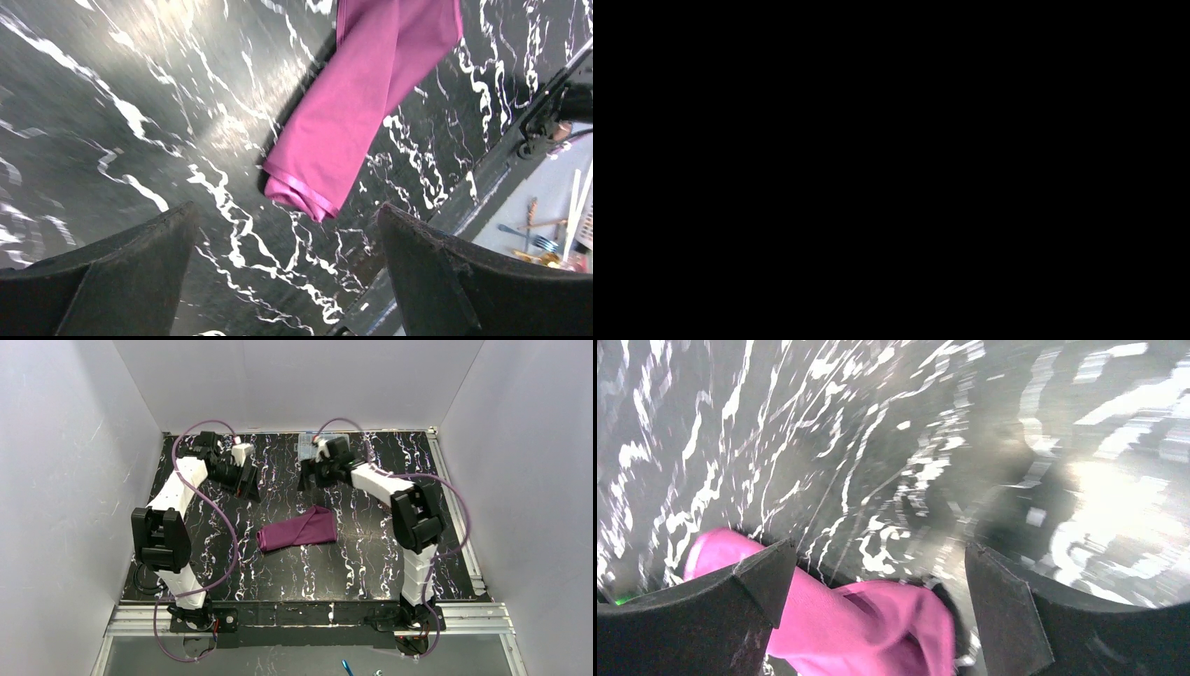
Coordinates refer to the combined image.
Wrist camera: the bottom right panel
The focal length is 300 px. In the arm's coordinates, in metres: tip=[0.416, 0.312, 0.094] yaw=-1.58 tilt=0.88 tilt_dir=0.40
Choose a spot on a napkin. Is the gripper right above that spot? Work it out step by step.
Napkin: pixel (863, 620)
Where the gripper would land: (924, 528)
Gap right in the picture ≈ -0.037 m
Gap up in the picture ≈ -0.064 m
Picture right, in the arm's axes = (cos(yaw), sin(yaw)) = (cos(-1.58), sin(-1.58)) = (-0.009, -1.000)
Picture up, in the arm's axes = (-sin(yaw), cos(yaw)) = (1.000, -0.009)
Move = gap right × picture right + gap up × picture up = -0.037 × (-0.009, -1.000) + (-0.064) × (1.000, -0.009) = (-0.064, 0.038) m
Target = tip + move = (0.416, 0.312) + (-0.064, 0.038) = (0.352, 0.350) m
Distance to move = √((-0.064)² + 0.038²) = 0.074 m
Lined up (within 0.02 m)? 0.074 ≥ 0.02, so no
